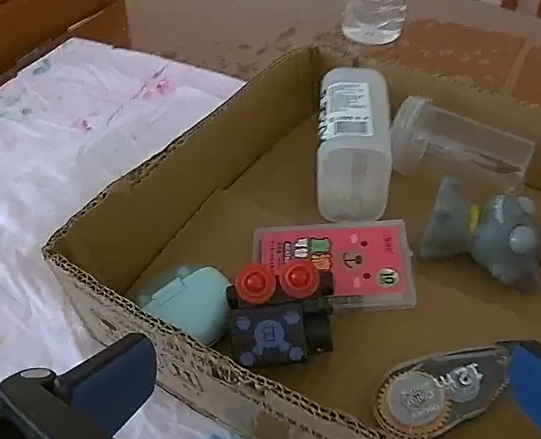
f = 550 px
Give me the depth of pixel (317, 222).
Approximately 340 millimetres
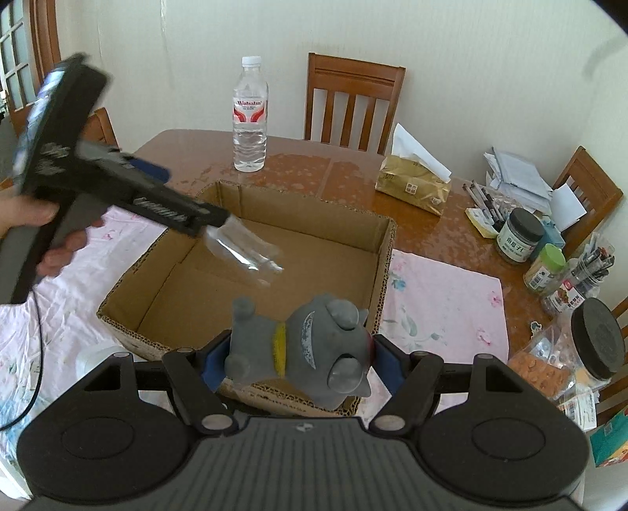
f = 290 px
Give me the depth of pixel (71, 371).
Approximately 252 millimetres
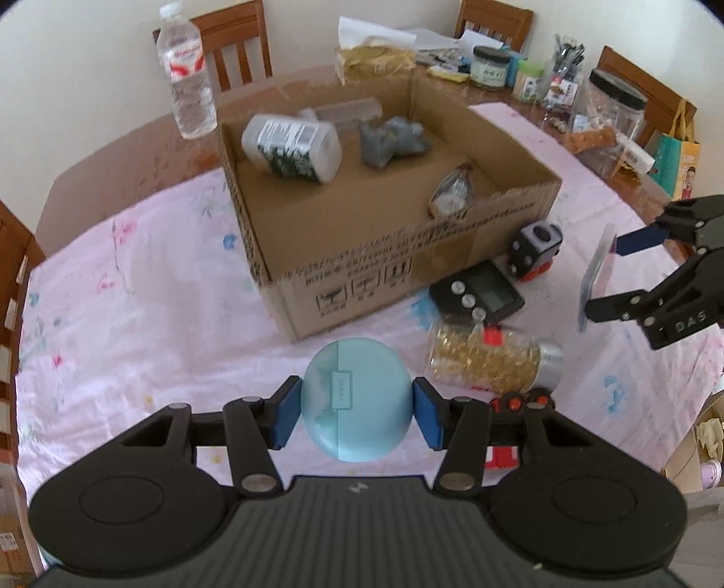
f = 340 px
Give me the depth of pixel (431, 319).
Approximately 252 millimetres
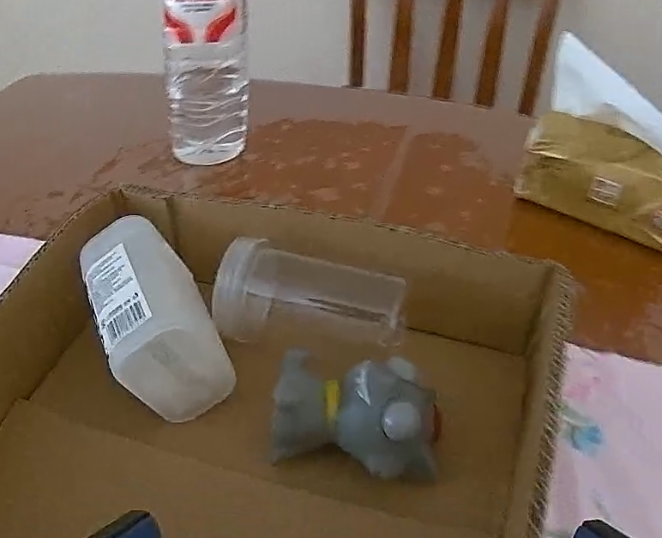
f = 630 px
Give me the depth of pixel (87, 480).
Approximately 262 millimetres
